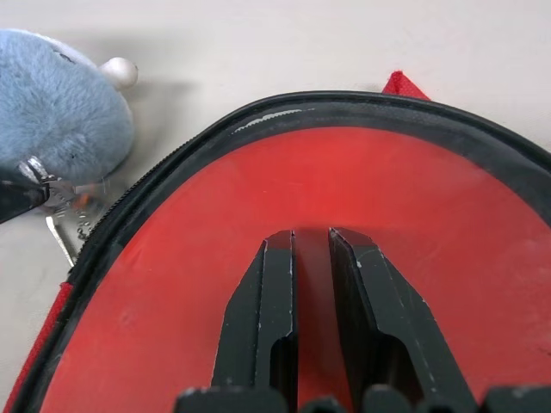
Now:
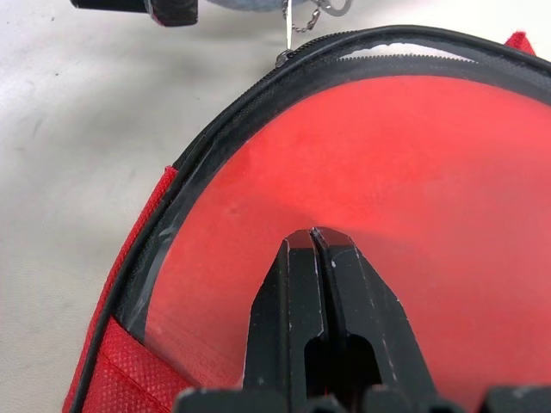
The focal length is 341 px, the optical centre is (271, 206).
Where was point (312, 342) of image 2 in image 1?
on the gripper
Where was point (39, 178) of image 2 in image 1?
out of view
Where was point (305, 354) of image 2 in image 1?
on the gripper
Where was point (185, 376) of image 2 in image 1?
out of view
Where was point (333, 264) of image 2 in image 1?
on the gripper
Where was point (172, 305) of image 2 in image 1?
out of view
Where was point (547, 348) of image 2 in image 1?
out of view
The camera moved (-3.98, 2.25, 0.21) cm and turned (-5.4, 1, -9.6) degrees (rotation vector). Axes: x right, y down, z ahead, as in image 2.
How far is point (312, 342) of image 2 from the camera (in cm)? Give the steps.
Match in image 1: it moves with the camera, so can't triangulate
Estimated depth ~ 6.0 cm
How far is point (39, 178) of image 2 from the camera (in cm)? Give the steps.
Match in image 1: out of view, so can't triangulate
Estimated depth ~ 14.8 cm
